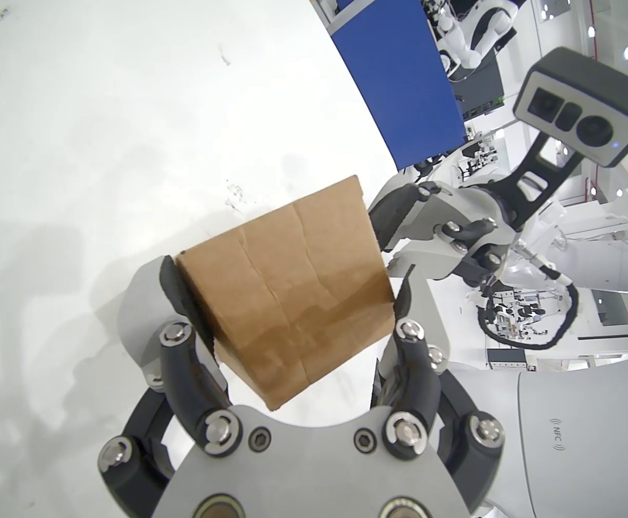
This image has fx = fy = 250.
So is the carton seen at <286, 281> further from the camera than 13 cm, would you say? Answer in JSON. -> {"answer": false}
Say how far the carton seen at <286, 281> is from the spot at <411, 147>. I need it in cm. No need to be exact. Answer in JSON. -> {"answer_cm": 120}
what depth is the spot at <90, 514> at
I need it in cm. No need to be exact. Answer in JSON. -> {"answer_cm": 10}
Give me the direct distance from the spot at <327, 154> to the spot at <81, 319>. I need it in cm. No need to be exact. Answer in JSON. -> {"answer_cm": 32}
